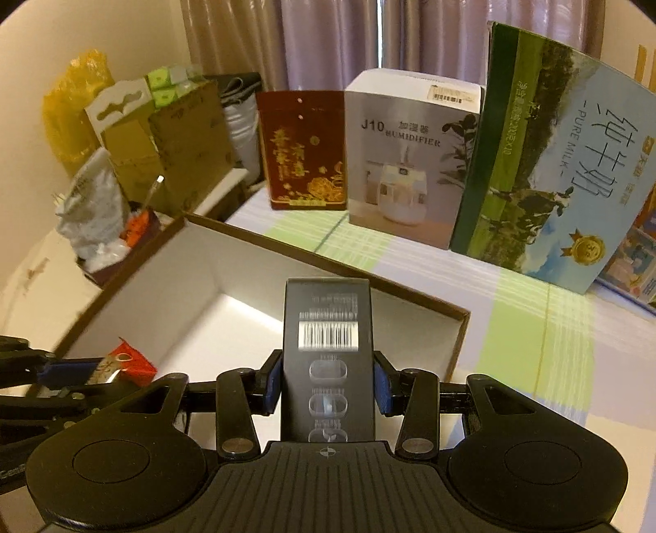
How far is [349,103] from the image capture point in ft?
0.888

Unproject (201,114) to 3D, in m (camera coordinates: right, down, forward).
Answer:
(-0.446, -0.604, 0.906)

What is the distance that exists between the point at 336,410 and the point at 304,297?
0.166 ft

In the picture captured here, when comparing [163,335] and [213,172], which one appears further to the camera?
[213,172]

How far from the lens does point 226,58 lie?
120.8 cm

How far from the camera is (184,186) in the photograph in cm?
93.2

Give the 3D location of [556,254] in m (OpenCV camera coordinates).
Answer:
(0.265, -0.034, 0.281)

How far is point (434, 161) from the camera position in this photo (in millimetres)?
280

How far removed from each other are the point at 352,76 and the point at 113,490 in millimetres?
1367

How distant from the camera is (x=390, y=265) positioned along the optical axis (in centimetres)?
35.2

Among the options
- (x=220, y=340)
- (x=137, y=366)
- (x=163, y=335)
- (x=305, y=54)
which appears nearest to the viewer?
(x=137, y=366)

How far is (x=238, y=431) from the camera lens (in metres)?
0.063

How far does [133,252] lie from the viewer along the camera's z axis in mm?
746

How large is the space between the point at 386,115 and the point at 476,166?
0.334 ft

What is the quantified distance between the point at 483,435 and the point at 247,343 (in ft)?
0.872

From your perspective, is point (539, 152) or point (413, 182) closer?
point (539, 152)

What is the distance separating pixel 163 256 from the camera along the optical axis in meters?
0.244

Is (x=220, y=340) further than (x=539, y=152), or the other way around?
(x=220, y=340)

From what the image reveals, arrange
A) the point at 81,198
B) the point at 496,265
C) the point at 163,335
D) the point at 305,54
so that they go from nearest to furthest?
the point at 163,335 → the point at 496,265 → the point at 81,198 → the point at 305,54

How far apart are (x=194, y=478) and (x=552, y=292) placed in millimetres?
402

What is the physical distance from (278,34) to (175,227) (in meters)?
1.236

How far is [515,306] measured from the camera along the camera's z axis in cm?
30.1

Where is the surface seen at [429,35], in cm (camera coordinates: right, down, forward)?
(36.7, -89.3, 78.6)
